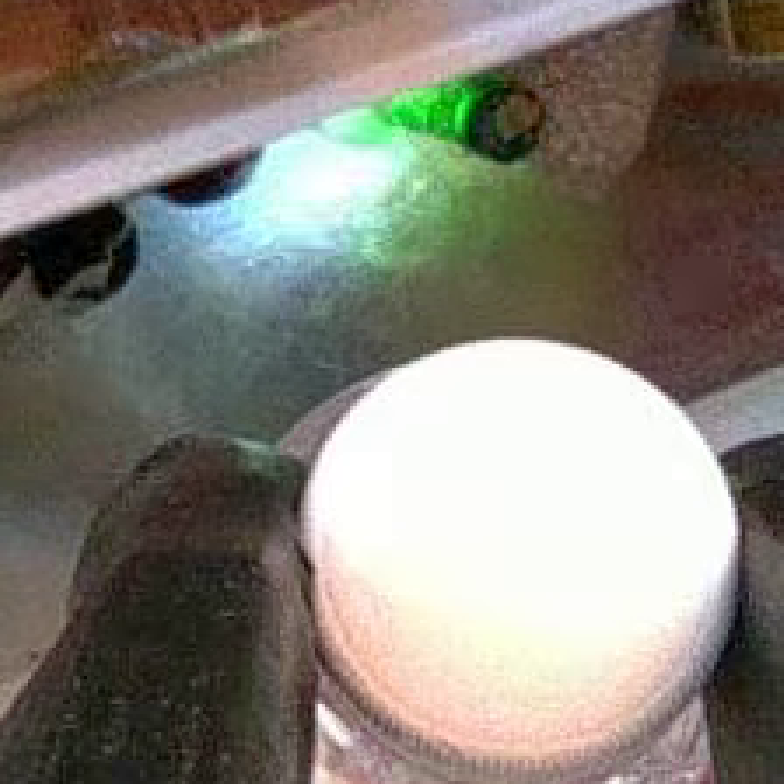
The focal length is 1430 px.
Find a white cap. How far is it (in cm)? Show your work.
Pixel: (519, 512)
Edge pixels: (495, 344), (554, 781)
Size in pixels = sqrt((554 - 495)^2 + (781 - 344)^2) = 441 px
Real size ≈ 2.7 cm
Depth = focal length * real size / size in pixels = 1430 * 2.7 / 441 = 8.8 cm
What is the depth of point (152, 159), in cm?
28.3
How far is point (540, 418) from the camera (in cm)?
8.9
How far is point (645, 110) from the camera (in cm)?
60.1
